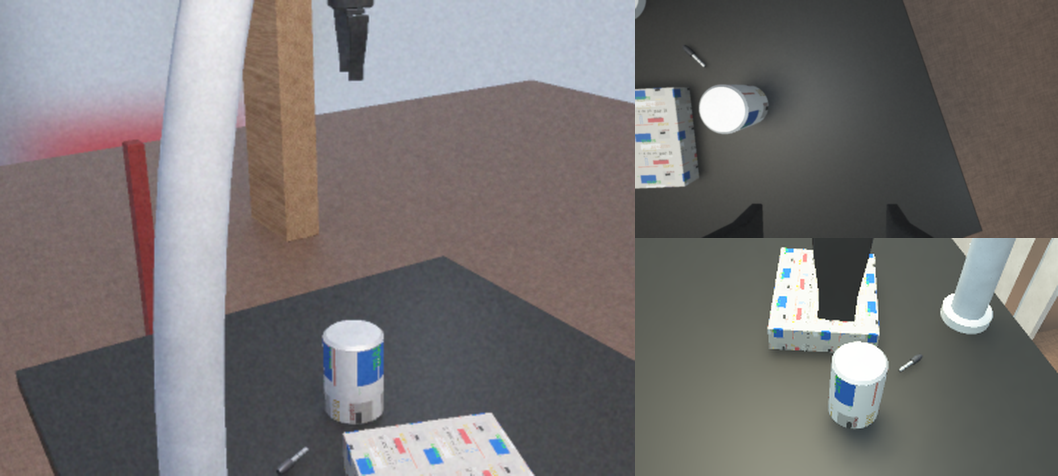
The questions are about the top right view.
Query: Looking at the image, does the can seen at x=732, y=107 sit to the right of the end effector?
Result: no
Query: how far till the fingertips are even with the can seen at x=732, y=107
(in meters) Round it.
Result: 0.28 meters
